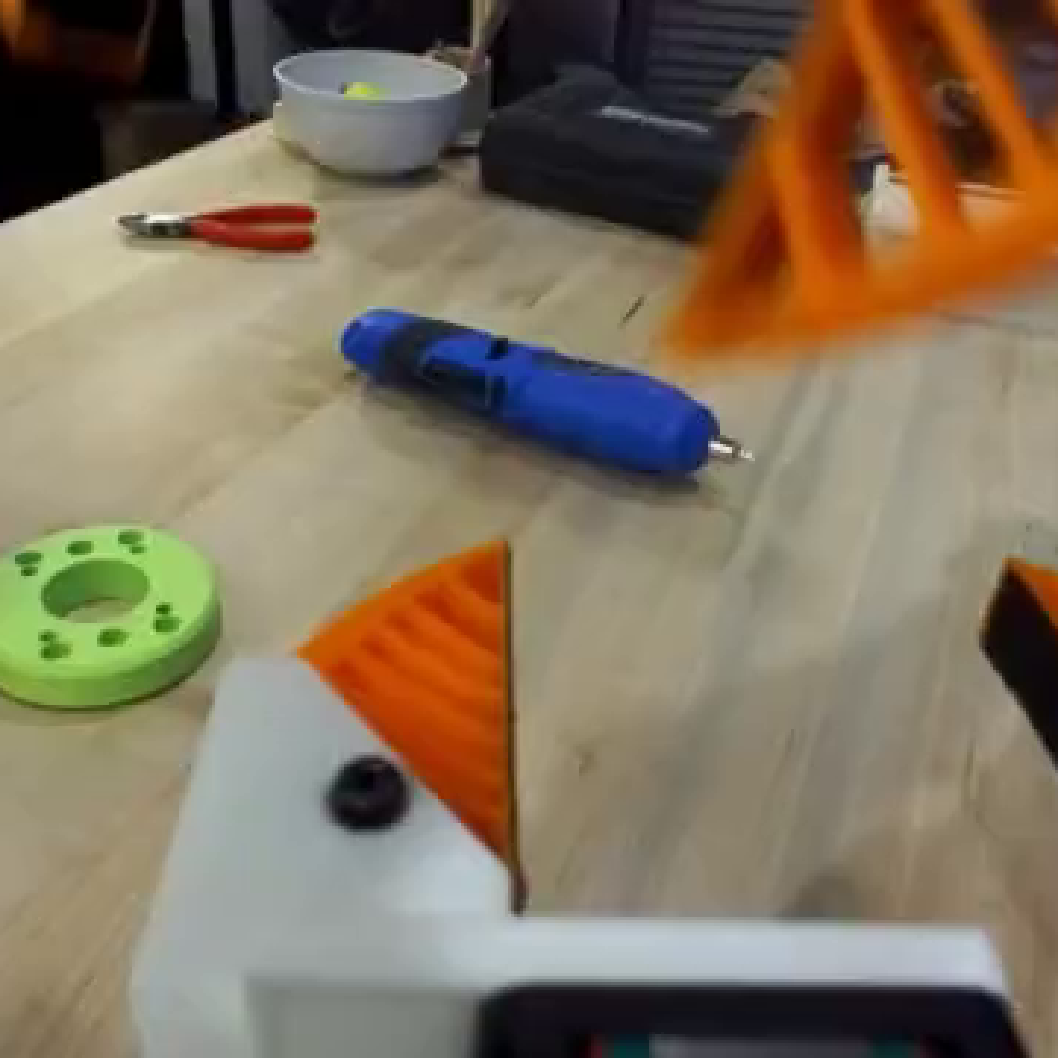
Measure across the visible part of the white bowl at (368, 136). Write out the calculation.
True size ≈ 14.0 cm
Opposite edges: (277, 113), (459, 113)
Size in pixels = 459 - 277 = 182 px
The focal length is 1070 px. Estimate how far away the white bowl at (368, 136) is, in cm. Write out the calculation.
Depth = focal length * true size / size in pixels = 1070 * 14.0 / 182 = 82.3 cm
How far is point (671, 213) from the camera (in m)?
0.783
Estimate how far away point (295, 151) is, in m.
0.900
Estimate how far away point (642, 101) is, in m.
0.869
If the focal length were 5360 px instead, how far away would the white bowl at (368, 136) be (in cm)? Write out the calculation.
Depth = focal length * true size / size in pixels = 5360 * 14.0 / 182 = 412.3 cm
